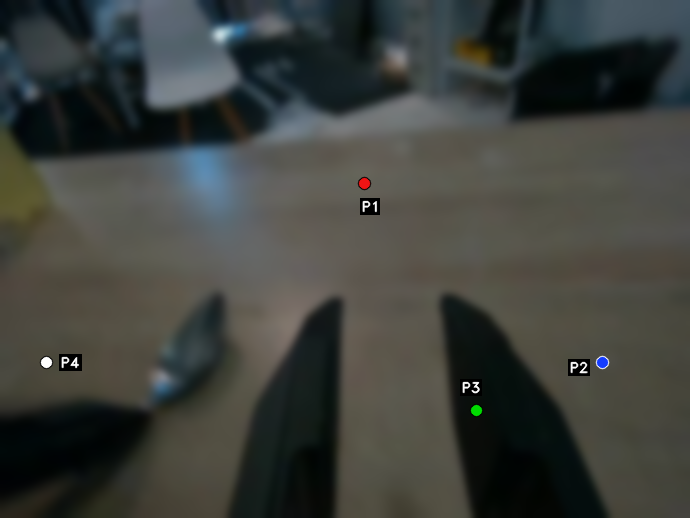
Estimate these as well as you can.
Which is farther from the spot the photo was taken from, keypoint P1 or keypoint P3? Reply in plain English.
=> For keypoint P1 versus keypoint P3, the deeper object is keypoint P1.
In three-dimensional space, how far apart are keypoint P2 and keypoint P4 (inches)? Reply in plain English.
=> The direct distance between keypoint P2 and keypoint P4 works out to 10.8 in.
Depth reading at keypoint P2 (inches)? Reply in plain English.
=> Relative to the camera, keypoint P2 sits at a depth of 7.4 in.
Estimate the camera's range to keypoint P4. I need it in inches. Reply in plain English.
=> The depth at keypoint P4 is 9.3 in.
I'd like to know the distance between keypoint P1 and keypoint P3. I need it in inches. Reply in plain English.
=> The segment joining keypoint P1 and keypoint P3 has a length of 11.0 in.
